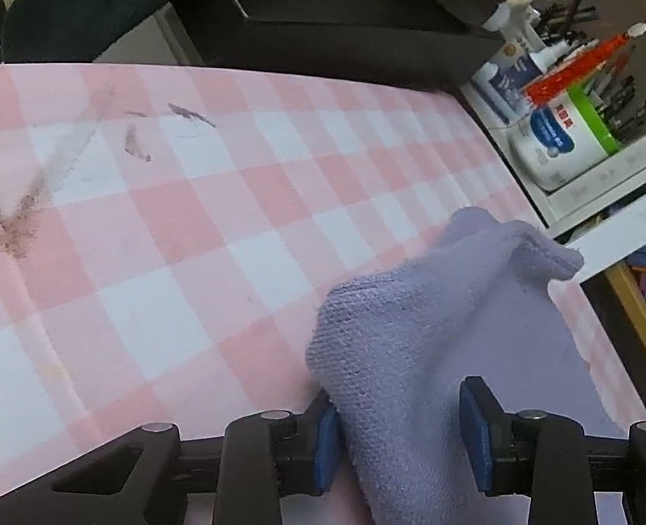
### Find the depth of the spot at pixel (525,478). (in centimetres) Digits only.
9.0

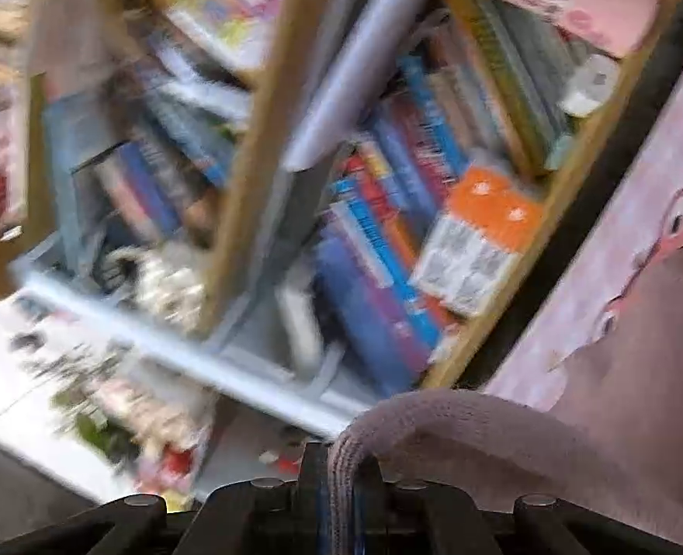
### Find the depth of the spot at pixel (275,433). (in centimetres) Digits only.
114.9

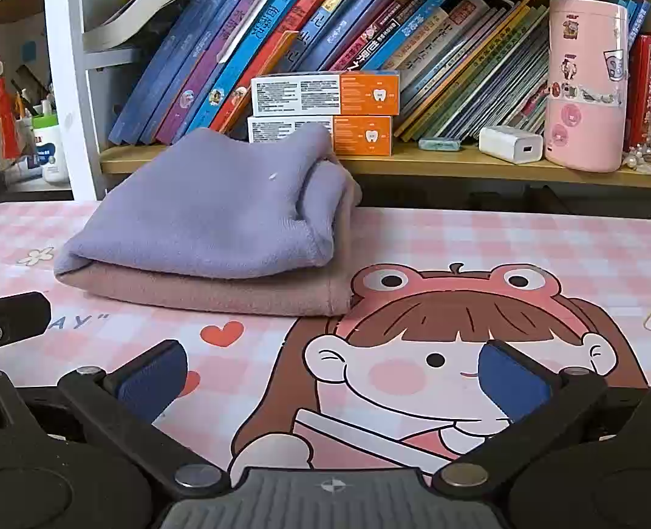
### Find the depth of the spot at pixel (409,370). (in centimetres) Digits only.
21.7

